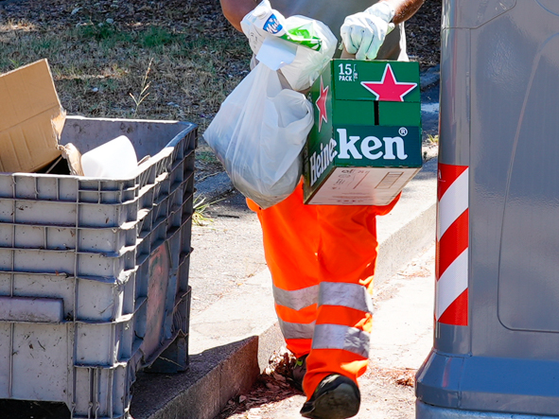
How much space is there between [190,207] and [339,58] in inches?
25.0

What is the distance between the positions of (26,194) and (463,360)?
132cm

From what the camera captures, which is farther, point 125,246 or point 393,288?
point 393,288

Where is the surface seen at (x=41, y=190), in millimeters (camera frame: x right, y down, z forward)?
(-580, -46, 3819)

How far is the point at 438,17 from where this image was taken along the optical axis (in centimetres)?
1371

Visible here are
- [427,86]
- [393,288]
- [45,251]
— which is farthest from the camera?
[427,86]

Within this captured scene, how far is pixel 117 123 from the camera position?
492 cm

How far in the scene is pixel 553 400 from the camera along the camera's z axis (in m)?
4.29

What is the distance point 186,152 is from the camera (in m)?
4.58

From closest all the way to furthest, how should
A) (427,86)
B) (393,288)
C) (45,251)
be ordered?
1. (45,251)
2. (393,288)
3. (427,86)

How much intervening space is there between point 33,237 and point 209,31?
7823 millimetres

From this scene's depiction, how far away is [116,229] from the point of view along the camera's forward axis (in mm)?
3803

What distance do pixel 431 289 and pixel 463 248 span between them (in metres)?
2.22

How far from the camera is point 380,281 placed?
647 centimetres

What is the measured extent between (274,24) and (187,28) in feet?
24.0

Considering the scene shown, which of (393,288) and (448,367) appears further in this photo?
(393,288)

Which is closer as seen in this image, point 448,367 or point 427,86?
point 448,367

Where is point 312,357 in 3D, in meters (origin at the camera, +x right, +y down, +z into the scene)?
(0.10, 0.45, 4.84)

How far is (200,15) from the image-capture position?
40.2 ft

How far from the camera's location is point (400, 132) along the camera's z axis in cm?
433

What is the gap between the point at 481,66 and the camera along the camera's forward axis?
422 cm

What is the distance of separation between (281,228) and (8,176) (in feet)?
4.00

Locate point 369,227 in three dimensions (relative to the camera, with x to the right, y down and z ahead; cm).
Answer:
(28, 5, 489)
